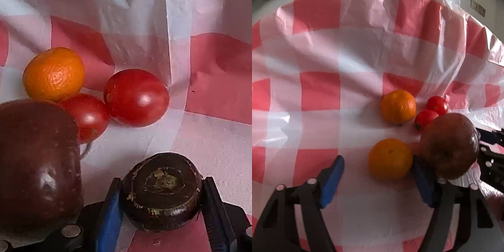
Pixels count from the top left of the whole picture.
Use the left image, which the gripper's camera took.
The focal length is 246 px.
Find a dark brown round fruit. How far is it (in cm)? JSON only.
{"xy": [162, 191], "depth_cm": 10.5}
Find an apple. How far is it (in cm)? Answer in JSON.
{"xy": [24, 167], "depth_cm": 7.7}
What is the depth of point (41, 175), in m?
0.079
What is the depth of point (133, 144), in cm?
15.0
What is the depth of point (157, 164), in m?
0.116
